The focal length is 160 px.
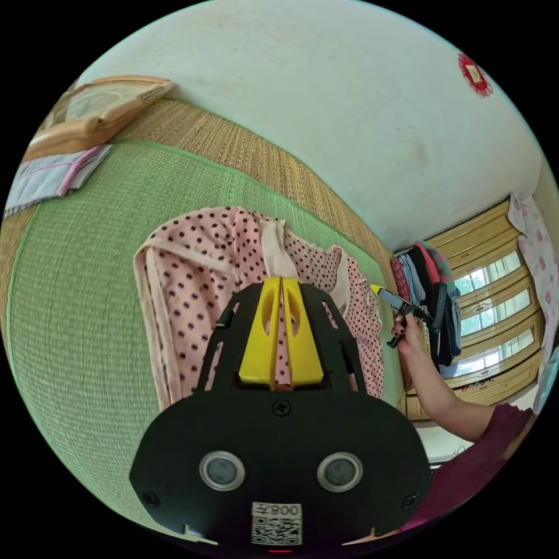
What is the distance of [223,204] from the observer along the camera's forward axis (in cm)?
27.8

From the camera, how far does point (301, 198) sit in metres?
0.48

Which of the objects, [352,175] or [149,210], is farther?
[352,175]

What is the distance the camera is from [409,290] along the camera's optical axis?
1.07 m

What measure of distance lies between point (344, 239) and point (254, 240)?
46.4cm

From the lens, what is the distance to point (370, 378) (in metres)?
0.42

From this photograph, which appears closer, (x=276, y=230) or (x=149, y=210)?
(x=149, y=210)

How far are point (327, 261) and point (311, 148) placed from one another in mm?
511

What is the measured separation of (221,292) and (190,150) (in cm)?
34.0

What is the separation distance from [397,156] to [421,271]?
2.863ft

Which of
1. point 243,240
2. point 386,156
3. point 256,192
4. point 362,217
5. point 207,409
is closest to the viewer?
point 207,409

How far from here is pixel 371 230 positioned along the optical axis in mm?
1066

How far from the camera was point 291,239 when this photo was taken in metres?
0.36

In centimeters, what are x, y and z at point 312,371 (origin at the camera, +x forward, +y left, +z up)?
(6.5, -1.3, -3.8)

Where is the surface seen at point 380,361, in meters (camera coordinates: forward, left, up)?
(0.484, -0.348, -0.270)

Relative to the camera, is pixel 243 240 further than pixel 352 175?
No

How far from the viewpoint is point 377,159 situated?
0.57 m

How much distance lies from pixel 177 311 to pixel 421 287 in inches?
57.78

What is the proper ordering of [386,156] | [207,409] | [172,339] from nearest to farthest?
1. [207,409]
2. [172,339]
3. [386,156]

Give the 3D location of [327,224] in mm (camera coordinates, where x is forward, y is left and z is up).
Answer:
(546, -160, 215)

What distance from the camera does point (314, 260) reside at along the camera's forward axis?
396 mm

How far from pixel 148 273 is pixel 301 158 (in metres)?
0.72

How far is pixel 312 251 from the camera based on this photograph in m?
0.40
